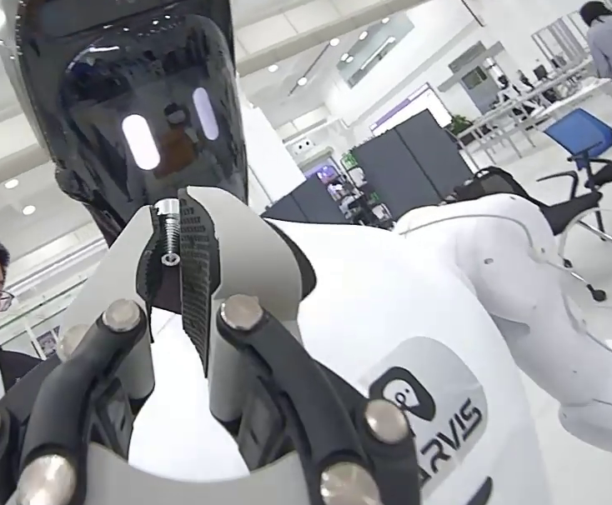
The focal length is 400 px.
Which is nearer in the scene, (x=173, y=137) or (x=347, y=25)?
(x=173, y=137)

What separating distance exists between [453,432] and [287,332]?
0.18 metres

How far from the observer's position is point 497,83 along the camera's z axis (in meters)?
5.89

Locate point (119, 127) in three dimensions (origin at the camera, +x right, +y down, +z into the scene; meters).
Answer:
(-0.118, -0.078, 0.230)

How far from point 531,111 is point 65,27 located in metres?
5.70

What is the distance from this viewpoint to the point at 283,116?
635.1 cm

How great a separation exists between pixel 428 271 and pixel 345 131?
6.39 metres

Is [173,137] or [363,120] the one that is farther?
[363,120]

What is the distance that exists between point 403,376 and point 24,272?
6.50 meters

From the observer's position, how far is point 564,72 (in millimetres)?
4482

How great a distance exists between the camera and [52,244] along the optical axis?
5.39 meters

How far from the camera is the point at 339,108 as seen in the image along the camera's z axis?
21.310 feet

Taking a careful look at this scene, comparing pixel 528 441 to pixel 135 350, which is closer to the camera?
pixel 135 350

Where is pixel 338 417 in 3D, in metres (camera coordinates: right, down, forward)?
(0.005, 0.028, 0.073)

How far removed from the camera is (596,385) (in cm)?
48.2

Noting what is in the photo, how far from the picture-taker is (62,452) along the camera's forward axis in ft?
0.18

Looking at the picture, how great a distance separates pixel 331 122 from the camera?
644.2 cm

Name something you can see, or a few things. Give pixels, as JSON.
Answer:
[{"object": "small screw", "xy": [172, 233]}]
